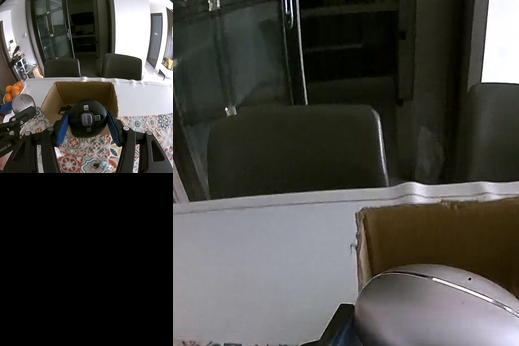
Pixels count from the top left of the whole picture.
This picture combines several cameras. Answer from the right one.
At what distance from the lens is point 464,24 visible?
126.5 centimetres

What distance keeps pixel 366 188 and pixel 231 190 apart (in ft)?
0.93

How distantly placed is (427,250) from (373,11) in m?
2.98

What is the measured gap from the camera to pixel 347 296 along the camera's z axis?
41.9 cm

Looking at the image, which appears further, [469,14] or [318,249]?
[469,14]

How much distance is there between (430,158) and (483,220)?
1.46 meters

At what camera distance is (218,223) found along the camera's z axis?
0.59 meters

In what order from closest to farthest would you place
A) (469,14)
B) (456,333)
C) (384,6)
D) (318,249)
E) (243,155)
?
(456,333) < (318,249) < (243,155) < (469,14) < (384,6)

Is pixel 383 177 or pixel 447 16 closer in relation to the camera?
pixel 383 177

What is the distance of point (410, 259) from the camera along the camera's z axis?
34.3cm

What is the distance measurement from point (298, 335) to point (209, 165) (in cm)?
44.4

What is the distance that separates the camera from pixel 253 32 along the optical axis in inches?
54.85

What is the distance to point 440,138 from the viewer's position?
1.67 metres

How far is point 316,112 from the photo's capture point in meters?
0.65

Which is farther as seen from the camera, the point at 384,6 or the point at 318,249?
the point at 384,6

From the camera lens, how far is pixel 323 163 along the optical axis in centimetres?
65.4

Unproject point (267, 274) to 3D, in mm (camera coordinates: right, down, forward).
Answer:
(-116, 136, 471)

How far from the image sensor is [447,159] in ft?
5.60

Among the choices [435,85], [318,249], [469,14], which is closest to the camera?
[318,249]

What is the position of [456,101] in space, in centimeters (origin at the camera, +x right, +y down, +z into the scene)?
(48.5, -33.1, 150.4)

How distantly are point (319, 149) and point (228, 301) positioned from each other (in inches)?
12.67

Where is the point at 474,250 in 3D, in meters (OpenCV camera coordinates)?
(0.131, 0.079, 0.333)

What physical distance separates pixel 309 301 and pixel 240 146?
37.6cm
